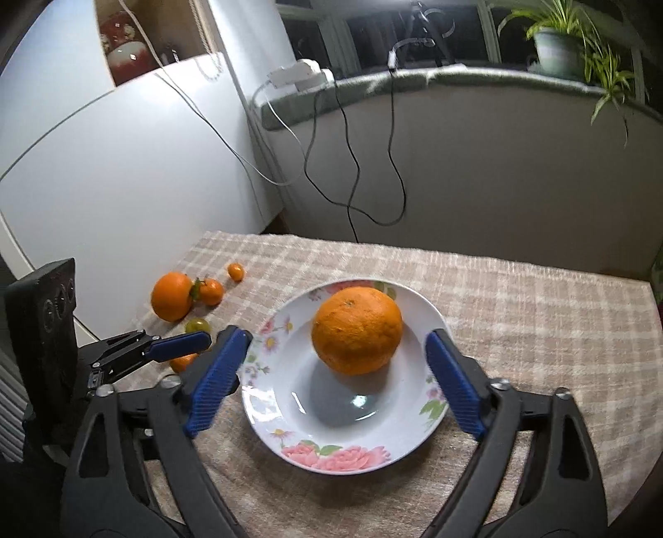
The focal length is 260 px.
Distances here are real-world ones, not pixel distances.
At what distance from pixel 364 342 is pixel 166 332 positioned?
31.4 cm

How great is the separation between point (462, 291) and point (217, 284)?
312mm

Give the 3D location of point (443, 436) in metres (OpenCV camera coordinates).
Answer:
(0.084, 0.135, 0.149)

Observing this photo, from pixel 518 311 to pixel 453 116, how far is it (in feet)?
1.237

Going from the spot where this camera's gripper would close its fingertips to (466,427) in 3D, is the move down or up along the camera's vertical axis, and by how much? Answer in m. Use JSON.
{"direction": "down", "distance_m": 0.020}

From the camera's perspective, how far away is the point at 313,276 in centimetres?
32.3

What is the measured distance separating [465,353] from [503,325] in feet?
0.165

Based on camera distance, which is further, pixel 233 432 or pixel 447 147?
pixel 447 147

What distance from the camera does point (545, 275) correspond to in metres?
0.216

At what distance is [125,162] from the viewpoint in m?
0.341

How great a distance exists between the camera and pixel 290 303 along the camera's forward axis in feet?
0.825

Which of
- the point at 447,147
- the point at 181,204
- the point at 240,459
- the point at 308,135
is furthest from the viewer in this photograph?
the point at 308,135

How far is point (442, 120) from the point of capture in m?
0.404

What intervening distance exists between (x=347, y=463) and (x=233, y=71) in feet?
2.564

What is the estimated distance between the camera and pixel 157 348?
0.161m

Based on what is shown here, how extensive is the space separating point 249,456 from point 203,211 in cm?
51.9

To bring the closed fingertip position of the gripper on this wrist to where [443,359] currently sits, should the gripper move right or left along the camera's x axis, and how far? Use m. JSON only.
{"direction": "right", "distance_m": 0.044}

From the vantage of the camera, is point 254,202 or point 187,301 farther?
point 254,202

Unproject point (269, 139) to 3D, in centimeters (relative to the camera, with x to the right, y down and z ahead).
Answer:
(-17.1, -32.6, 61.5)

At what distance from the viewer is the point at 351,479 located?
0.460 feet

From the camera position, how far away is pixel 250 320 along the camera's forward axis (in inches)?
11.64

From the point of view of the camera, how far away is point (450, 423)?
15.5 cm

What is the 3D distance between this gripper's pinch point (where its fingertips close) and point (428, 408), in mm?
96

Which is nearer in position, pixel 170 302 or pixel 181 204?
pixel 170 302

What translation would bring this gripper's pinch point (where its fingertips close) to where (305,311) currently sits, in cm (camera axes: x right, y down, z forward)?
(-2.9, 1.3, 12.1)

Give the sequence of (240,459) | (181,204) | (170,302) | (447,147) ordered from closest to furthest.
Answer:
(240,459), (170,302), (447,147), (181,204)

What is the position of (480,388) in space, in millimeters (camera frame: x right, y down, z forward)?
(50, 43, 69)
